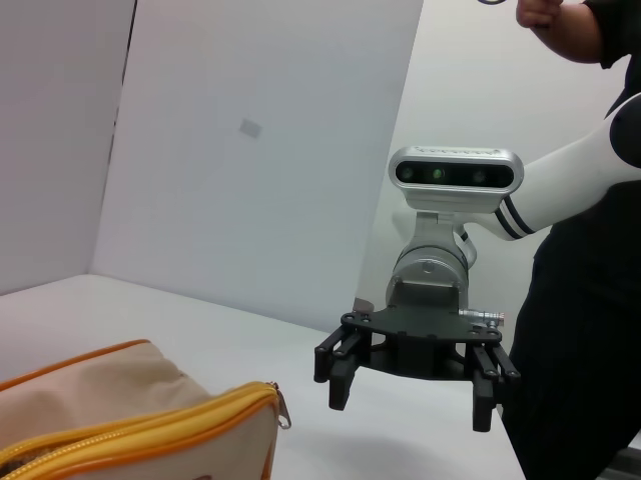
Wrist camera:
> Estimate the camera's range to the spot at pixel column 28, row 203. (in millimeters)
about 756 millimeters
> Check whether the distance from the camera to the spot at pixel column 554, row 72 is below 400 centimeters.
yes
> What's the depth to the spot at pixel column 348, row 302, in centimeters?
about 89.3 centimeters
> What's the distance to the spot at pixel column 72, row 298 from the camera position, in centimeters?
about 79.3 centimeters
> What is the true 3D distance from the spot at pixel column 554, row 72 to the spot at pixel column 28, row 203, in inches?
about 54.9 inches
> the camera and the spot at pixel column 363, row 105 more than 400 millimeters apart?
yes
